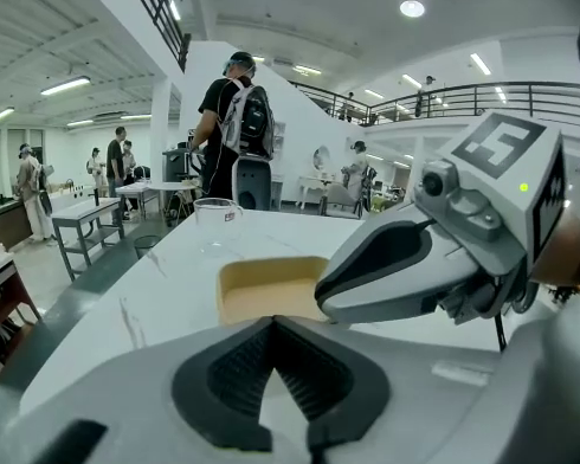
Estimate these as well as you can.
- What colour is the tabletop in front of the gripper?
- The tabletop is white.
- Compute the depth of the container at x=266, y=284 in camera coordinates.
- ~0.25m
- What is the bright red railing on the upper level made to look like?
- The railing is dark, not bright red.
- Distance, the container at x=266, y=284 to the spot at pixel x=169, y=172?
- ~2.91m
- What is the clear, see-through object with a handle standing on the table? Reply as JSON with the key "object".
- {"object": "glass cup"}
